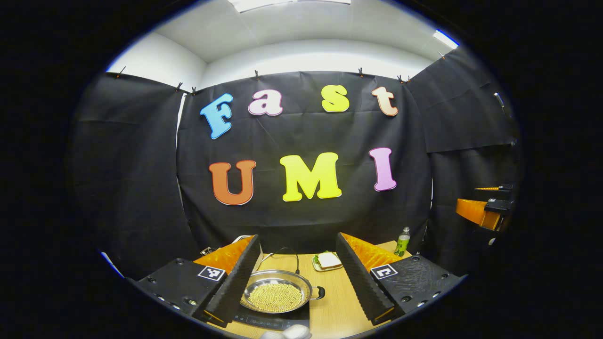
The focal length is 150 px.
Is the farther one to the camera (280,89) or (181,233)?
(280,89)

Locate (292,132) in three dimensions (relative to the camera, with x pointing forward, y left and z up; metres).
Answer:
(0.866, 0.047, 0.261)

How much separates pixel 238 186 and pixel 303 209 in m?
0.411

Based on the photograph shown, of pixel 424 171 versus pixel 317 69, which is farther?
pixel 317 69

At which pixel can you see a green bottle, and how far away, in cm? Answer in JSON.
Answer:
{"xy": [402, 241], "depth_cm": 51.1}

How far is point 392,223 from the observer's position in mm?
806

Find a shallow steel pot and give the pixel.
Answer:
(275, 295)

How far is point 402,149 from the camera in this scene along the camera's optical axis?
2.724 ft

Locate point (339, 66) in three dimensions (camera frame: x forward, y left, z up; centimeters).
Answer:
(90.1, -31.4, 95.5)

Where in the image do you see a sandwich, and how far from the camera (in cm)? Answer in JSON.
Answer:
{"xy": [328, 261], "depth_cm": 60.1}

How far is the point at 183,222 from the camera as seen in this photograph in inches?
27.04

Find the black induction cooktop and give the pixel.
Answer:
(271, 321)

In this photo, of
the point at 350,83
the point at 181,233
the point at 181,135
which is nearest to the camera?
the point at 181,233

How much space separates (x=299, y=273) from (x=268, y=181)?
1.939 feet

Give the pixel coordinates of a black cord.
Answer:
[297, 270]

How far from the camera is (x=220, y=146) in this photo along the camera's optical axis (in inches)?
32.63

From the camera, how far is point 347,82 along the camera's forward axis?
0.886 m

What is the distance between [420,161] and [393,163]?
25.4 cm

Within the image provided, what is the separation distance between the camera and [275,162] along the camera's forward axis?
0.852 metres

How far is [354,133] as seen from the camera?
2.841 ft

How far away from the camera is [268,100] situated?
2.846 feet

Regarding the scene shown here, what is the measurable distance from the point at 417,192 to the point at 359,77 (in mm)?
1055
